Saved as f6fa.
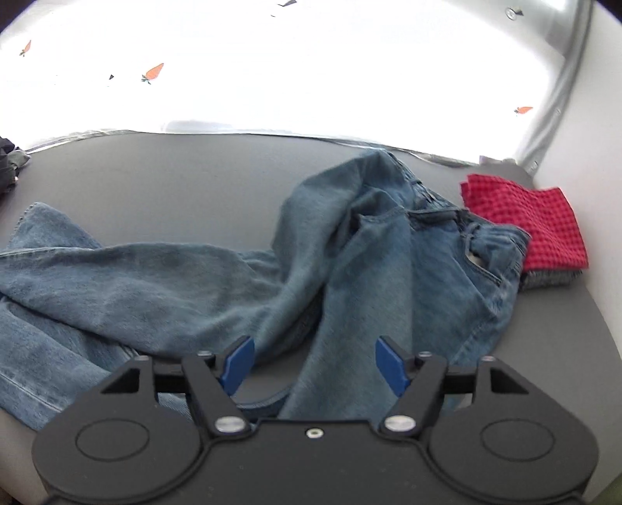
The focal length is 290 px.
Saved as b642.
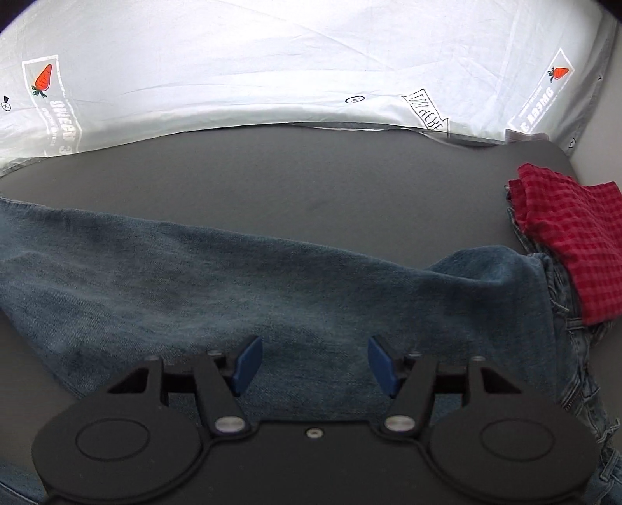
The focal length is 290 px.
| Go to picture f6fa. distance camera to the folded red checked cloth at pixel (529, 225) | 39.8 cm |
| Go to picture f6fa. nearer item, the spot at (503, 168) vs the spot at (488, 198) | the spot at (488, 198) |
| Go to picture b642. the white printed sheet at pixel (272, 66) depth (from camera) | 29.2 cm |
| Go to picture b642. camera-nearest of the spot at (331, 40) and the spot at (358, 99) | the spot at (331, 40) |
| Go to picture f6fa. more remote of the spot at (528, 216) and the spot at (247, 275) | the spot at (528, 216) |
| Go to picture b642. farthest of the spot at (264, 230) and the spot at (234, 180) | the spot at (234, 180) |
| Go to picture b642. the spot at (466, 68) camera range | 31.0 cm |
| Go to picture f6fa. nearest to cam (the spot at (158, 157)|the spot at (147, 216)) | the spot at (147, 216) |
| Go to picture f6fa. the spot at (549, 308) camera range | 37.4 cm |
